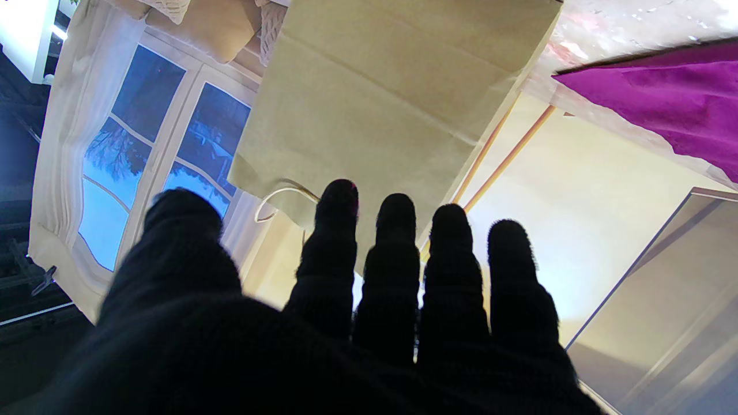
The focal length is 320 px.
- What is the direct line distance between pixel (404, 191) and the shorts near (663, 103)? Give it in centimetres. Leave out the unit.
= 24.8
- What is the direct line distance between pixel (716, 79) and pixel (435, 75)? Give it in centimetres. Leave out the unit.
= 17.0
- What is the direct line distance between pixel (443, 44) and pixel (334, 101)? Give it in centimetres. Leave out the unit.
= 10.0
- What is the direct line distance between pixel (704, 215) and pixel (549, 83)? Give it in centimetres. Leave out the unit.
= 35.9
